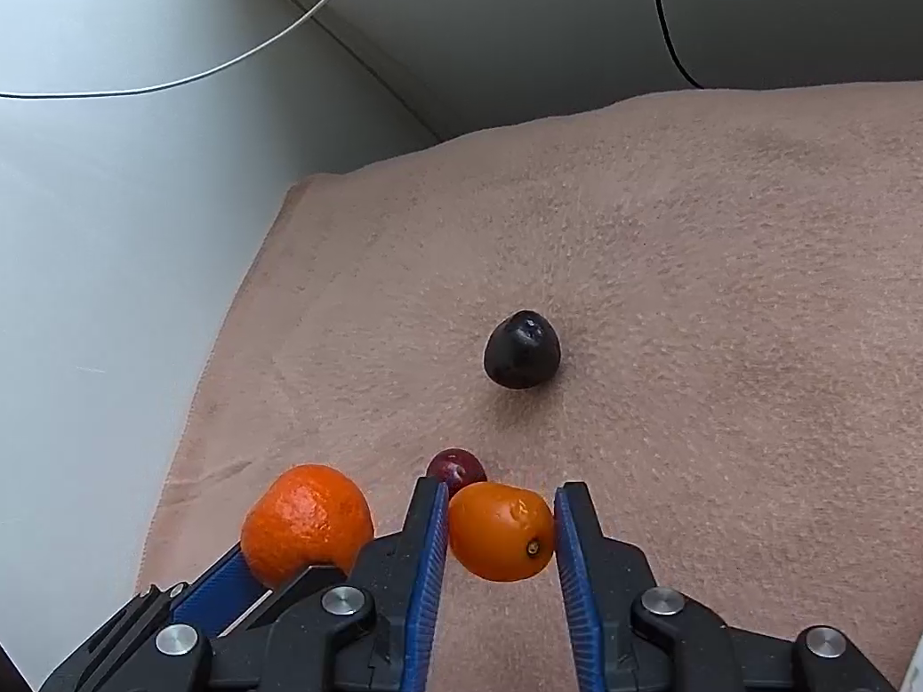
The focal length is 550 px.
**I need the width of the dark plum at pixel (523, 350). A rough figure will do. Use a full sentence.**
The physical width of the dark plum at pixel (523, 350) comes out to 3 cm.

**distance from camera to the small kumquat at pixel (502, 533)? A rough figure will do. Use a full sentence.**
Relative to the camera, the small kumquat at pixel (502, 533) sits at a depth of 12 cm.

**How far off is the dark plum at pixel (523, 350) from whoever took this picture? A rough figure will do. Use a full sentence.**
The dark plum at pixel (523, 350) has a depth from the camera of 18 cm.

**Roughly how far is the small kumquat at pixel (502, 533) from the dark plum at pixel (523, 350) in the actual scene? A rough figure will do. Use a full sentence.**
A straight line from the small kumquat at pixel (502, 533) to the dark plum at pixel (523, 350) would be 8 cm long.

